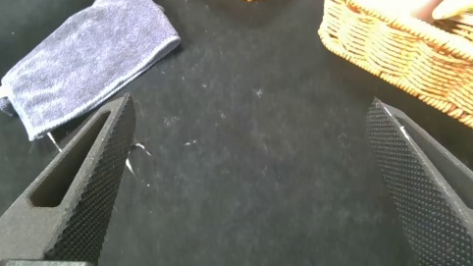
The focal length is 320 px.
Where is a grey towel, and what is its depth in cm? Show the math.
Location: (109, 42)
Endpoints: (17, 111), (157, 6)
Apparent size = sqrt((157 - 17)^2 + (111 - 6)^2) = 175 px
True size ≈ 17.0 cm
Depth = focal length * true size / apparent size = 320 * 17.0 / 175 = 31.1 cm
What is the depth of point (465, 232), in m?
0.067
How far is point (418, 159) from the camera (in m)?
0.085
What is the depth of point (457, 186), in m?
0.081
